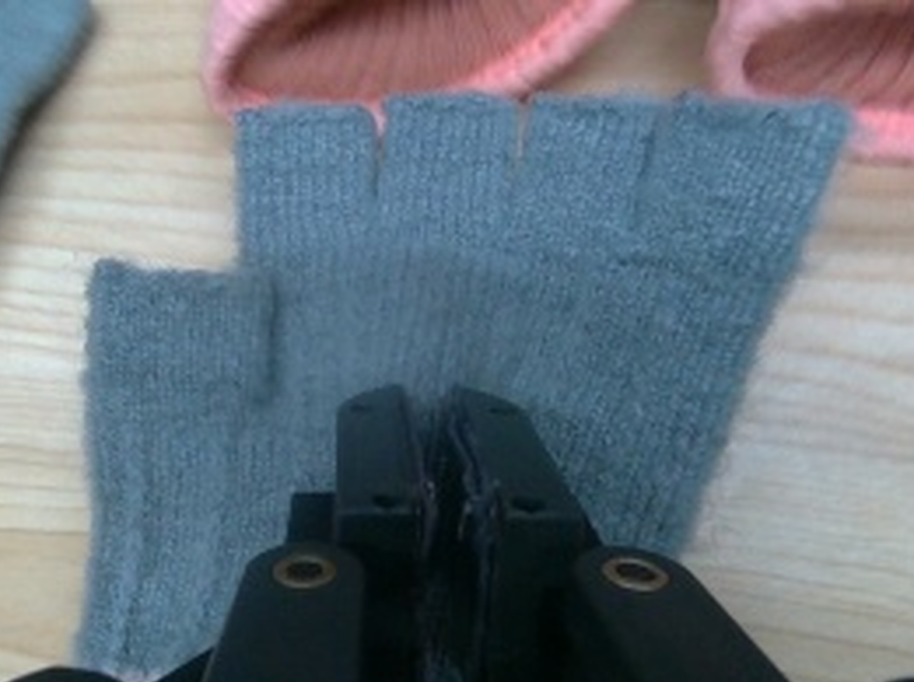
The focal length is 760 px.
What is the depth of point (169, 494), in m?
0.11
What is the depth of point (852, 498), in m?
0.13
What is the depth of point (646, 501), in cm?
10.4
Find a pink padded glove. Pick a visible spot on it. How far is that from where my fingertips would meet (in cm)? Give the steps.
Where the fingertips would meet: pixel (408, 477), depth: about 11.2 cm
Pink padded glove: pixel (309, 50), depth: about 14.9 cm
Ahead = object depth - fingertip depth = 14.9 - 11.2 = 3.7 cm
Right of the fingertips: about -1.6 cm
Down from the fingertips: about -8.1 cm
Total distance = sqrt(ahead^2 + right^2 + down^2) = sqrt(3.7^2 + (-1.6)^2 + (-8.1)^2) = 9.0 cm
